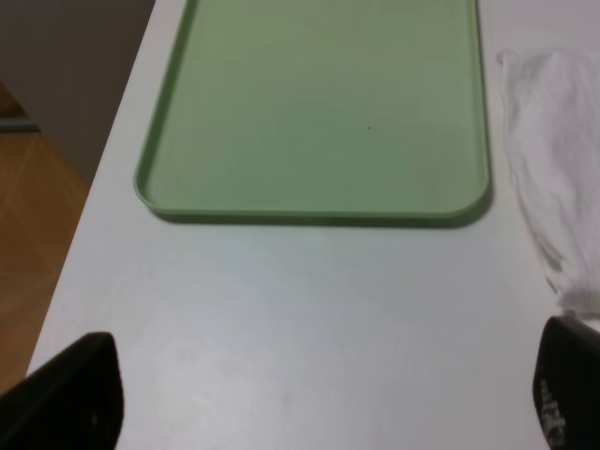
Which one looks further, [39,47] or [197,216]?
[39,47]

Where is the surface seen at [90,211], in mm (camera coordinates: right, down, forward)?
(-161, -14, 425)

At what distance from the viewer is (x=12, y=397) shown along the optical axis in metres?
0.10

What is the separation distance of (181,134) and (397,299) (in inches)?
8.55

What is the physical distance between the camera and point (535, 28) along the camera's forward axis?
18.04 inches

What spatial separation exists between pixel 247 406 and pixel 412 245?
146 mm

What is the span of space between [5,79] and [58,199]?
66.5cm

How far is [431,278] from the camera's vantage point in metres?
0.36

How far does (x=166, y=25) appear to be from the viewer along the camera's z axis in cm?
52.7

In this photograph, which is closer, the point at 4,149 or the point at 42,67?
the point at 42,67

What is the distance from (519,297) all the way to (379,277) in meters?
0.09

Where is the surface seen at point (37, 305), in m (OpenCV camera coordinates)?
(-0.655, 0.184, 1.398)

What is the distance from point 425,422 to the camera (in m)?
0.32

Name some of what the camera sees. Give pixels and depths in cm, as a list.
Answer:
- tray (319, 112): 44.3 cm

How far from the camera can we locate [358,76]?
0.46 metres

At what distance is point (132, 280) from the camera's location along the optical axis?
38.9 centimetres

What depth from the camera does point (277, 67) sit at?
0.47m

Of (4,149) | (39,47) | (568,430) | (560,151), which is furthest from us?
(4,149)
